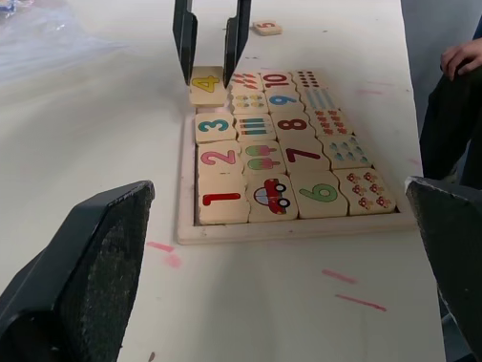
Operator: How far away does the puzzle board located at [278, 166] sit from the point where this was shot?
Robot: 237 millimetres
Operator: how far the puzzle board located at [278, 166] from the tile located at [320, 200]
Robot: 37 millimetres
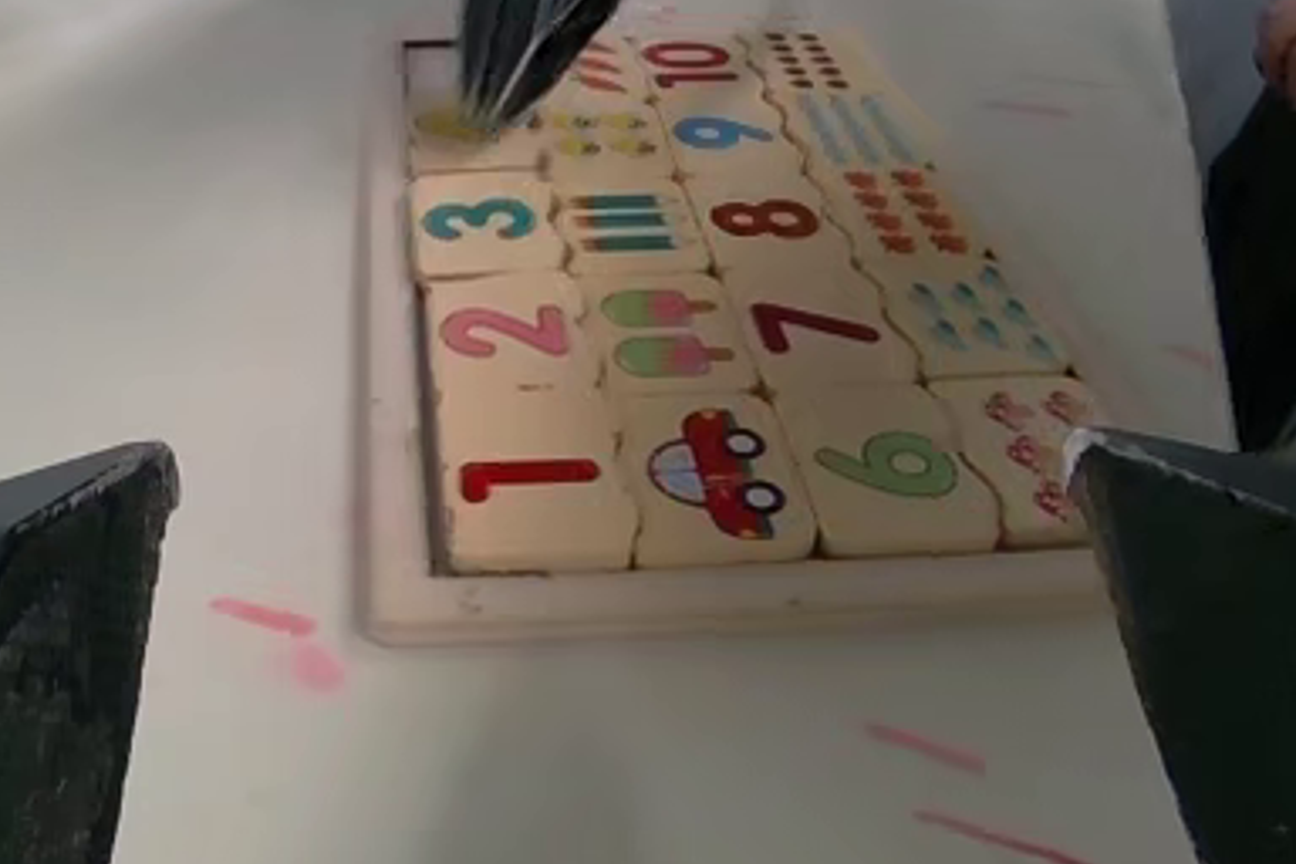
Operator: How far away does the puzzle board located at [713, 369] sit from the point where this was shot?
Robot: 227 millimetres
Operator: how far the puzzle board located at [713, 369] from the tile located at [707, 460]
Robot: 24 millimetres
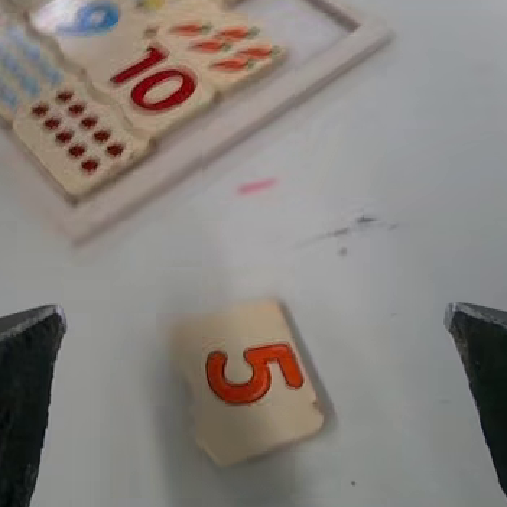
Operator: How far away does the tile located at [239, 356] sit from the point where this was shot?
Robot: 138 millimetres
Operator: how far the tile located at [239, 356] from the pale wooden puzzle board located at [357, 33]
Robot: 121 millimetres
